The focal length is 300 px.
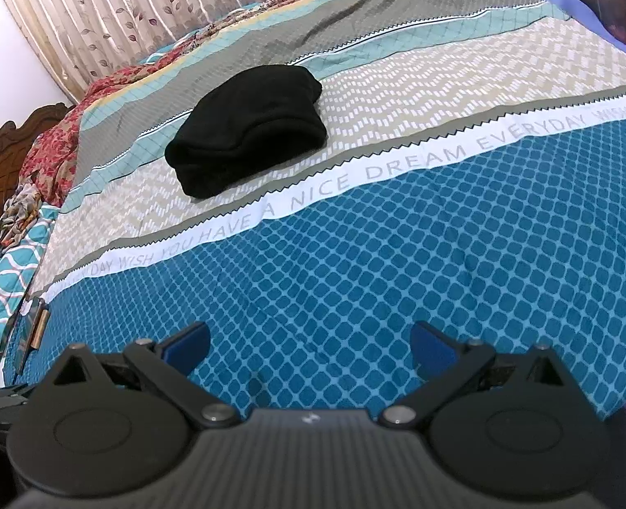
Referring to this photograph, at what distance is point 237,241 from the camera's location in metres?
0.292

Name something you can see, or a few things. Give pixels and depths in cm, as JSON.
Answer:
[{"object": "blue-checked bedspread", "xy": [398, 254], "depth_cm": 20.2}]

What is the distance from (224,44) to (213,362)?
2.522 ft

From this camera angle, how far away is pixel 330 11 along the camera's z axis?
1.709 feet

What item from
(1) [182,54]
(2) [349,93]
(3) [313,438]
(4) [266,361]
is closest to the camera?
(3) [313,438]

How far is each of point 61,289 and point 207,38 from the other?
3.115 ft

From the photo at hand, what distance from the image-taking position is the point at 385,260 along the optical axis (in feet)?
0.663

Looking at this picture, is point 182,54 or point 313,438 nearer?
point 313,438

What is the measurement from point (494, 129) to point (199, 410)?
301 mm

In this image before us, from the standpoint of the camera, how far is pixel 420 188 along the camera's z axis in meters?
0.225

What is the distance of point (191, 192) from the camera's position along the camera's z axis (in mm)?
375

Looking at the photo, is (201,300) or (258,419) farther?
(201,300)

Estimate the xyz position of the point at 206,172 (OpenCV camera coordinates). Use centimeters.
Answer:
(-12.9, -9.9, 35.0)

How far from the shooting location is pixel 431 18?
429 mm

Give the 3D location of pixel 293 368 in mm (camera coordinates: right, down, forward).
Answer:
(-12, 69, 179)

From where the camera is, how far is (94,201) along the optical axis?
0.611 m

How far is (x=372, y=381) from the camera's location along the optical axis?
15.7 cm

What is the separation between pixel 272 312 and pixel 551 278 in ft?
0.611
